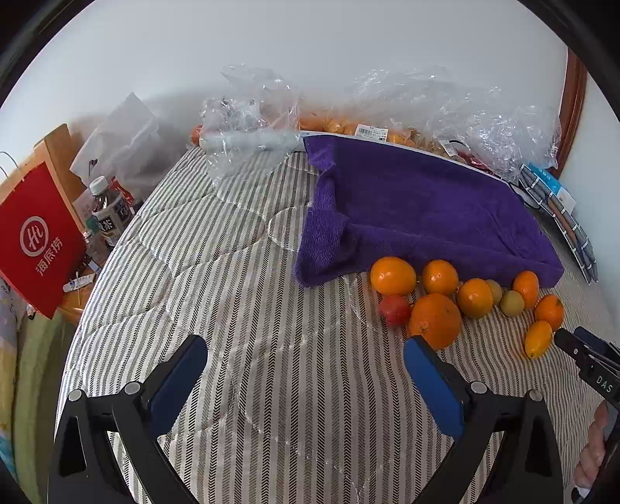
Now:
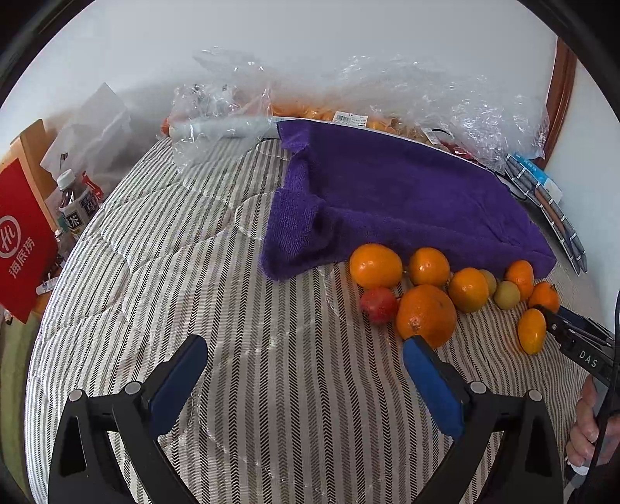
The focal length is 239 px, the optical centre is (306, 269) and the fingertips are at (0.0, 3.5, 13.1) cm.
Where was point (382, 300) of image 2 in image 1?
[397, 306]
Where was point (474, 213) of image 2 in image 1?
[487, 223]
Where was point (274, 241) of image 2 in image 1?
[306, 254]
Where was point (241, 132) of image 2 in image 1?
[270, 146]
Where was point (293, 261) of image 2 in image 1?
[322, 270]
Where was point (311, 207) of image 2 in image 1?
[338, 225]
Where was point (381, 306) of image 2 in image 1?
[396, 311]
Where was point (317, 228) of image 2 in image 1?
[343, 243]
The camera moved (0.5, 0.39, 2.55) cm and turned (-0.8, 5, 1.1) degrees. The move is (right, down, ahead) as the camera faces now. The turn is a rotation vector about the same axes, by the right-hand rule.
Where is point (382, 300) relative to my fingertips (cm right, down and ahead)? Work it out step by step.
Match in image 1: (397, 306)
Lens distortion: small
With the camera's turn undone = (397, 306) rotated by (0.8, -5, -1.1) degrees = (374, 300)
Shift in x = 374 − 382 = -8 px, too small to triangulate
Depth ≈ 14.0 cm
Right of the camera ≈ 4.7 cm
Down from the camera ≈ 1.9 cm
From the fingertips = (right, down, depth) − fingertips = (4.7, 1.9, 14.0) − (0.0, 3.5, 13.1) = (4.7, -1.6, 0.9) cm
Between the fingers? maybe
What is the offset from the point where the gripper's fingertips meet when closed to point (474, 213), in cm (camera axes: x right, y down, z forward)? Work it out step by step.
Match in image 1: (487, 223)
Lens distortion: too large to triangulate
Depth ≈ 24.3 cm
Right of the camera ≈ 21.4 cm
Down from the camera ≈ -7.2 cm
From the fingertips = (right, down, depth) − fingertips = (21.4, -7.2, 24.3) − (0.0, 3.5, 13.1) = (21.4, -10.7, 11.2) cm
Between the fingers? no
